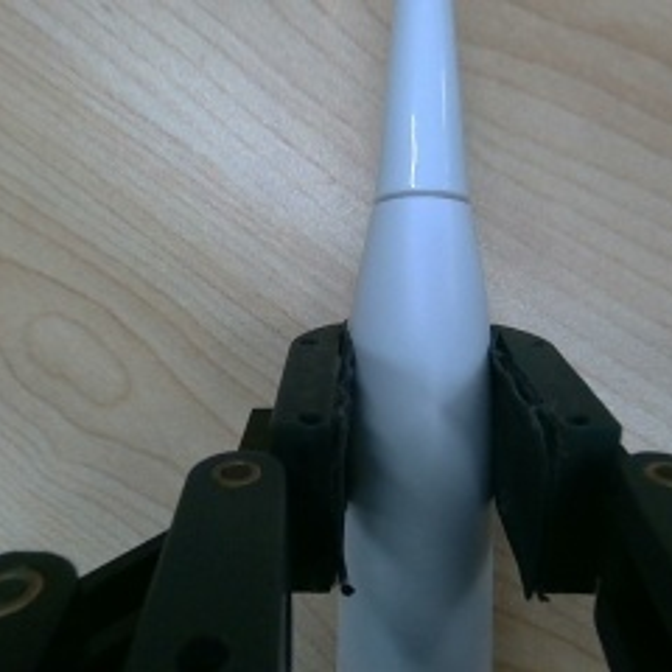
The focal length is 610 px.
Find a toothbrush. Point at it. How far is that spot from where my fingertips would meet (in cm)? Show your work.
Where the fingertips would meet: at (410, 382), depth ≈ 11.2 cm
Toothbrush: at (415, 348), depth ≈ 8.8 cm
Forward = object depth − fingertip depth = 8.8 − 11.2 = -2.4 cm
Right of the fingertips ≈ -0.1 cm
Down from the fingertips ≈ -0.7 cm
Straight-line distance = √(forward² + right² + down²) = √((-2.4)² + (-0.1)² + (-0.7)²) = 2.5 cm
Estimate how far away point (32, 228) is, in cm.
12.3
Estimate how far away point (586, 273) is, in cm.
11.6
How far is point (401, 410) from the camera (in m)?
0.088
